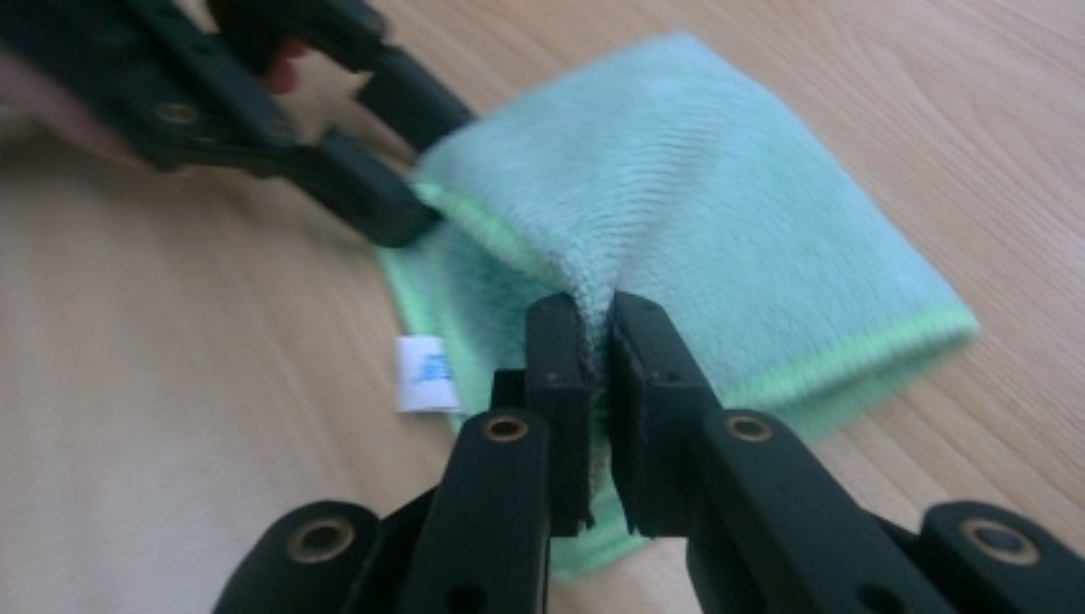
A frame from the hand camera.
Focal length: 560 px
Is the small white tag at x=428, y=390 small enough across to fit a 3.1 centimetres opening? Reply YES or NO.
YES

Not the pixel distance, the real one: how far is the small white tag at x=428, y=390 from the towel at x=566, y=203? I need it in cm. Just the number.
5.6

